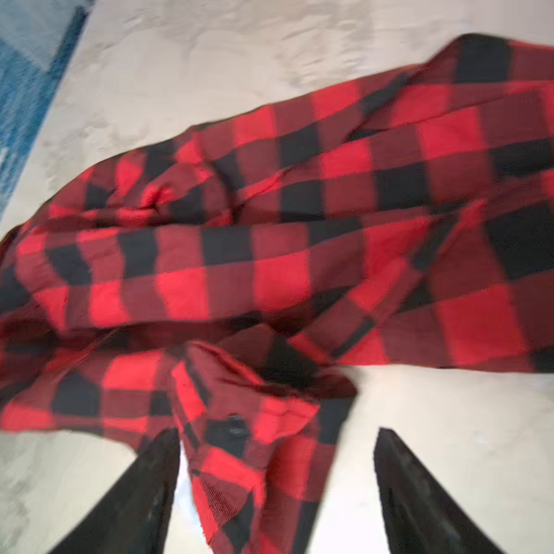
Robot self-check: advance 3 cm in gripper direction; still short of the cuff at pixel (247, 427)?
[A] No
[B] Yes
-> [B]
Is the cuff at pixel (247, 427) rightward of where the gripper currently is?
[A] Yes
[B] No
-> [B]
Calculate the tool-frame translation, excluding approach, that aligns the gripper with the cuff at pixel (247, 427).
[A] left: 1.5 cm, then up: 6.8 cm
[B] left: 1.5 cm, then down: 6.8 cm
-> [B]
